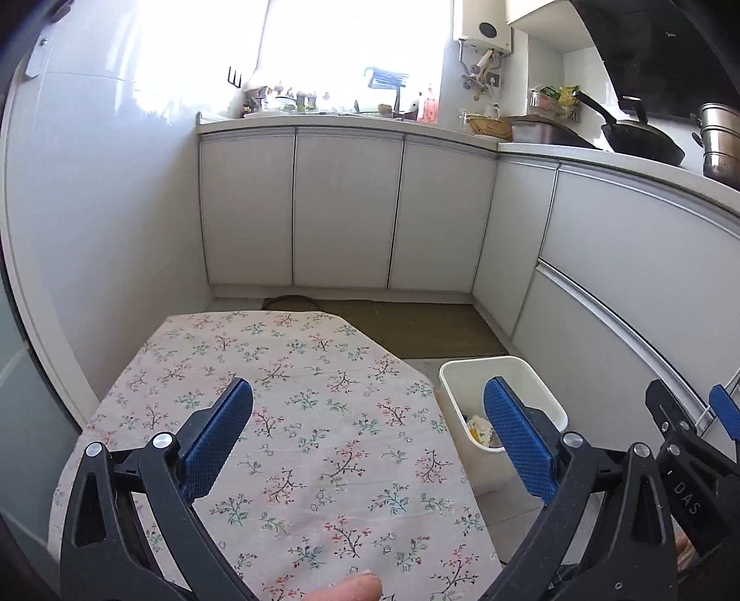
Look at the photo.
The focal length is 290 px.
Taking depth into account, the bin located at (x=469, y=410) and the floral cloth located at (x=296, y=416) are 0.41 m apart.
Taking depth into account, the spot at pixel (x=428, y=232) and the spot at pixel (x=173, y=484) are 1.16 m apart.
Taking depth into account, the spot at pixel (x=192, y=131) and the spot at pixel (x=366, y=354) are 1.01 m apart.
